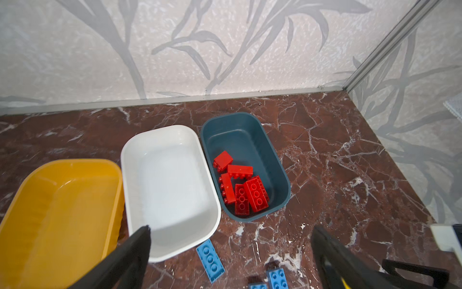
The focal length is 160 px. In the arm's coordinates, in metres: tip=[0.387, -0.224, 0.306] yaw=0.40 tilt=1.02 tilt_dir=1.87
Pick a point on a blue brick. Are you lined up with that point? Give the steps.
Blue brick: at (206, 250)
Going straight down, the gripper lands at: (205, 246)
Gap right in the image ~ 0.001 m
Gap up in the image ~ -0.006 m
Image right, in the arm's axes = (cos(yaw), sin(yaw)) = (cos(0.40), sin(0.40)) = (0.921, 0.389)
Image up, in the arm's axes = (-sin(yaw), cos(yaw)) = (-0.389, 0.921)
Move = gap right * image right + gap up * image up = 0.001 * (0.921, 0.389) + (-0.006) * (-0.389, 0.921) = (0.003, -0.005) m
Target = tip + move = (0.387, -0.224) + (0.003, -0.005) = (0.390, -0.229) m
Distance to move = sqrt(0.003**2 + (-0.005)**2) = 0.006 m
Lined up (within 0.02 m)? 0.006 < 0.02, so yes
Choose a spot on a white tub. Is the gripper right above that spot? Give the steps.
White tub: at (169, 188)
Going straight down, the gripper lands at: (205, 246)
Gap right in the image ~ -0.094 m
Gap up in the image ~ 0.112 m
Image right, in the arm's axes = (cos(yaw), sin(yaw)) = (cos(0.40), sin(0.40)) = (0.921, 0.389)
Image up, in the arm's axes = (-sin(yaw), cos(yaw)) = (-0.389, 0.921)
Move = gap right * image right + gap up * image up = -0.094 * (0.921, 0.389) + 0.112 * (-0.389, 0.921) = (-0.130, 0.067) m
Target = tip + move = (0.387, -0.224) + (-0.130, 0.067) = (0.257, -0.157) m
Distance to move = sqrt((-0.130)**2 + 0.067**2) = 0.146 m
Lined up (within 0.02 m)? 0.146 >= 0.02, so no
